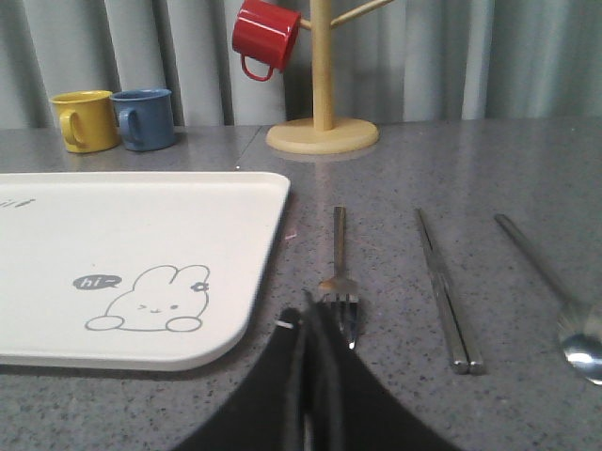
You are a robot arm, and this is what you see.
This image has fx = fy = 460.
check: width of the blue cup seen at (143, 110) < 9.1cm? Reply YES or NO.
YES.

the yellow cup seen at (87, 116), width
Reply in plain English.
6.7cm, roughly.

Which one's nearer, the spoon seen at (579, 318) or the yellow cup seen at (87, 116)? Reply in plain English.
the spoon

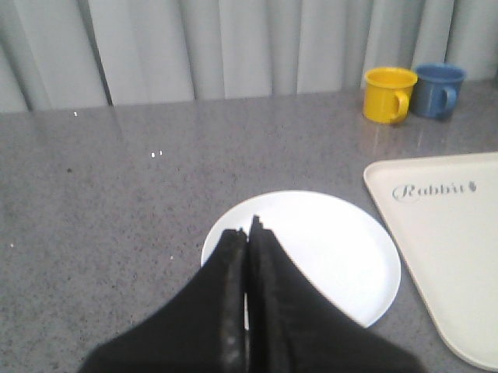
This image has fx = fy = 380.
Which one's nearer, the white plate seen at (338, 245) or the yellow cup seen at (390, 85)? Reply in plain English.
the white plate

